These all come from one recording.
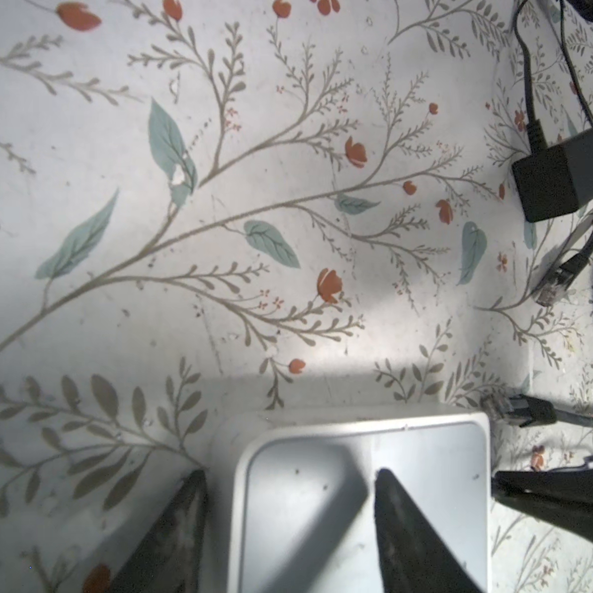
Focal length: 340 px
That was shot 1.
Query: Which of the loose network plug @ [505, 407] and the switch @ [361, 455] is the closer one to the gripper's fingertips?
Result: switch
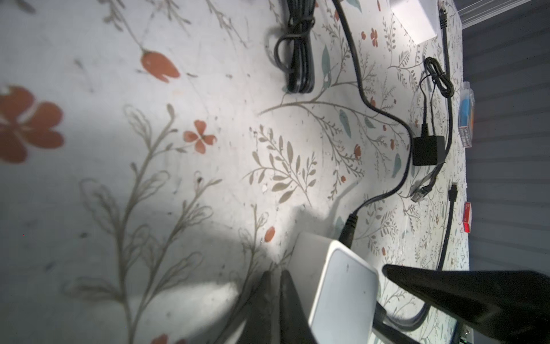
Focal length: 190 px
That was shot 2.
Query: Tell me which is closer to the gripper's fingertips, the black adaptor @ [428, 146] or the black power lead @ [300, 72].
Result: black power lead
